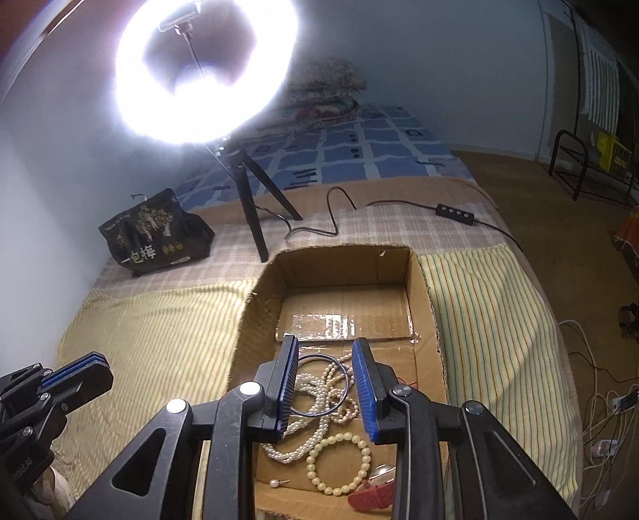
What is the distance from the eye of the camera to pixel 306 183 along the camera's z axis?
56.6cm

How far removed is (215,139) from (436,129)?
59.69 inches

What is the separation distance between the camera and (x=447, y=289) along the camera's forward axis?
27.7cm

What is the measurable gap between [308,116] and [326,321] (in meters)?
0.96

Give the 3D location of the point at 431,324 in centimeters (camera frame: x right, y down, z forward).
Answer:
(9.7, 4.1, 20.0)

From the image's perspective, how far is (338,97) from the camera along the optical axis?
80.4 centimetres

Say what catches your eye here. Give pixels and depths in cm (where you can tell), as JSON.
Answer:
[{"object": "small pearl earring", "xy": [274, 484], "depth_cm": 16.4}, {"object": "black bag", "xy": [154, 234], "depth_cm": 38.1}, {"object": "open cardboard box", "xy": [429, 296]}, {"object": "cream bead bracelet", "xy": [340, 464]}, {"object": "thin metal bangle", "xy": [339, 403]}, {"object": "tripod", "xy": [249, 205], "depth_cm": 35.6}]

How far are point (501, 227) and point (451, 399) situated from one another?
315 mm

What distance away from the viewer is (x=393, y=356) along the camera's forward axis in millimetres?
239

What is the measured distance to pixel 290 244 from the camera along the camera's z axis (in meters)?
0.40

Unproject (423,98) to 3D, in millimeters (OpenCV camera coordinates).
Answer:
(626, -1096, 1111)

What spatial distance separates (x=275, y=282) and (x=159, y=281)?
287mm

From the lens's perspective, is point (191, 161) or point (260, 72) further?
point (191, 161)

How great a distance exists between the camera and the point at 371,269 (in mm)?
286

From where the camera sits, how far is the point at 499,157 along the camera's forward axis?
1231 mm

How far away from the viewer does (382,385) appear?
0.08 metres

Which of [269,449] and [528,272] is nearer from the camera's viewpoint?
[269,449]
